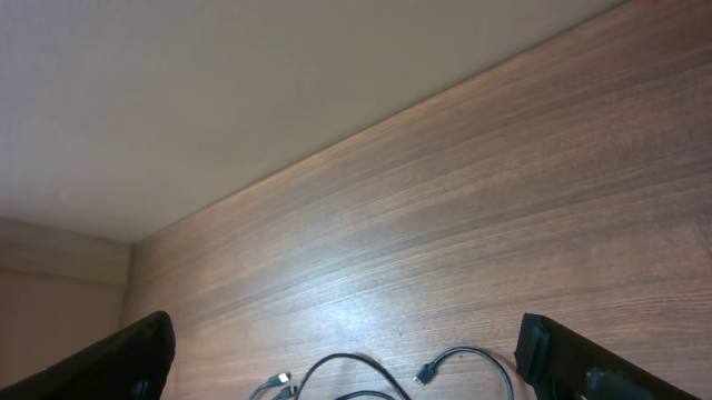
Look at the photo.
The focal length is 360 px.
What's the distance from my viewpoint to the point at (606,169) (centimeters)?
around 41 centimeters

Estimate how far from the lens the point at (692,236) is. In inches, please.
around 14 inches

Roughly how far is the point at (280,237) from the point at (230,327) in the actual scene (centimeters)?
around 20 centimeters

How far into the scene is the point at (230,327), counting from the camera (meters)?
around 0.68 meters

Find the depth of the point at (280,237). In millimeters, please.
around 678 millimeters

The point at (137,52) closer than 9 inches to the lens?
nope

